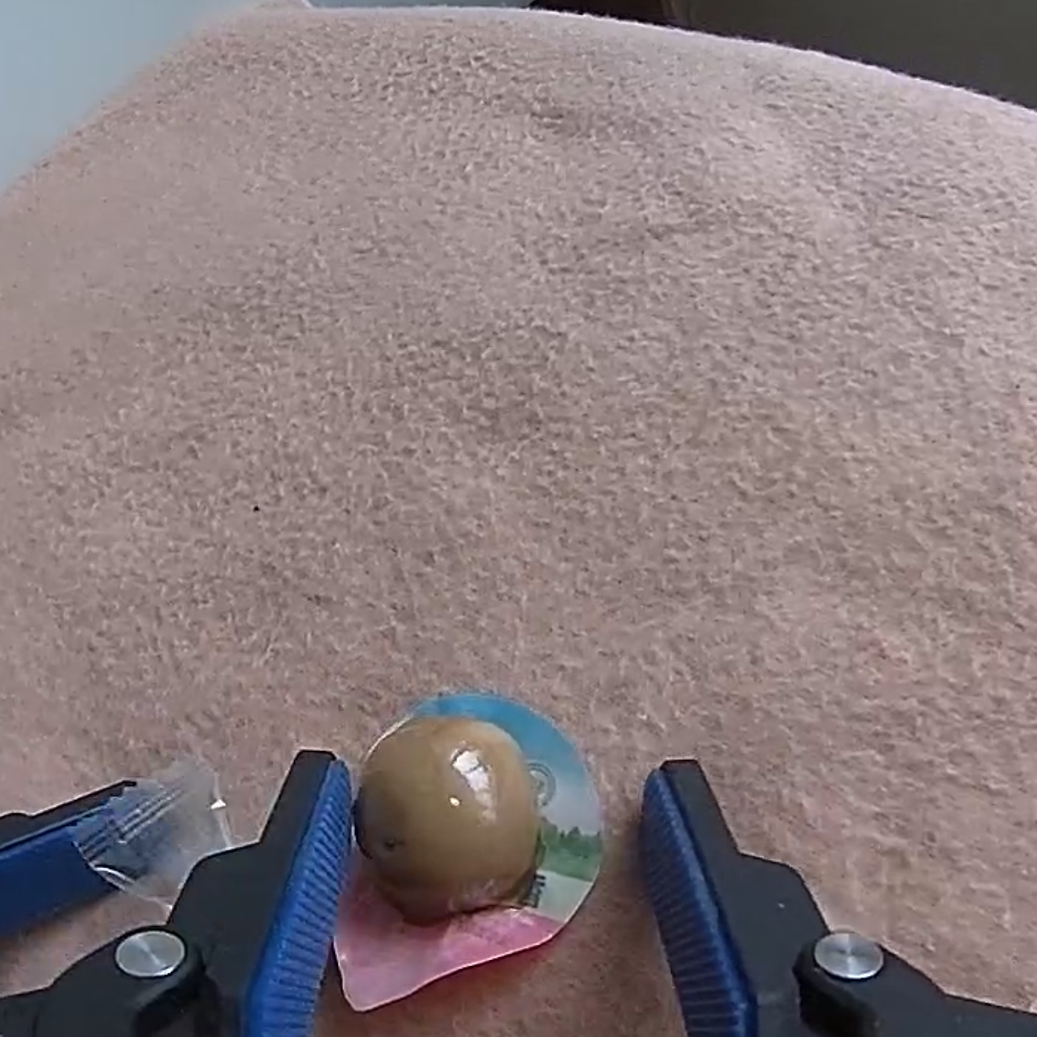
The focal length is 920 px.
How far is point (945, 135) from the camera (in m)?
0.17
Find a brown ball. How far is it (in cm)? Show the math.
Position in the image: (444, 788)
Edge pixels: (421, 717), (469, 910)
Apparent size = sqrt((469 - 421)^2 + (910 - 717)^2) = 199 px
True size ≈ 2.7 cm
Distance from the camera = focal length * true size / apparent size = 920 * 2.7 / 199 = 12.5 cm
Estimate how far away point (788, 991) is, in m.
0.07
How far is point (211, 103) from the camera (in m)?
0.27
